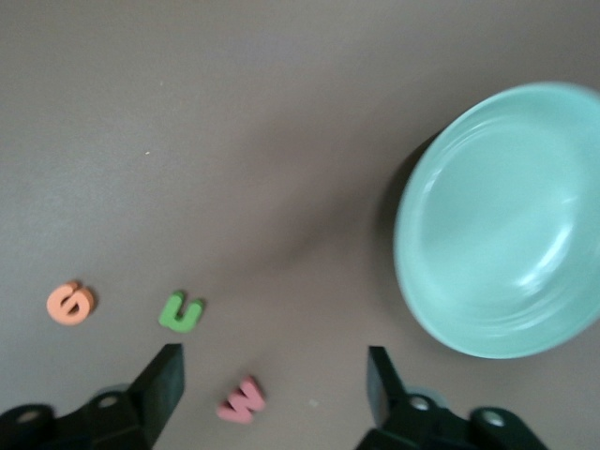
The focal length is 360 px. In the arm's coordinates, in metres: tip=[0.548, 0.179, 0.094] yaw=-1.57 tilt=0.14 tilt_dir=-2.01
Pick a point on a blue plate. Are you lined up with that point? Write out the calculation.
Blue plate: at (497, 238)
Where the gripper would land: (268, 286)
Gap right in the image ≈ 0.174 m
Gap up in the image ≈ 0.028 m
Image right, in the arm's axes = (cos(yaw), sin(yaw)) = (cos(-1.57), sin(-1.57)) = (0.001, -1.000)
Image up, in the arm's axes = (-sin(yaw), cos(yaw)) = (1.000, 0.001)
Move = gap right × image right + gap up × image up = 0.174 × (0.001, -1.000) + 0.028 × (1.000, 0.001) = (0.028, -0.174) m
Target = tip + move = (0.548, 0.179) + (0.028, -0.174) = (0.576, 0.005) m
Distance to move = √(0.028² + (-0.174)²) = 0.176 m
Lined up (within 0.02 m)? 0.176 ≥ 0.02, so no
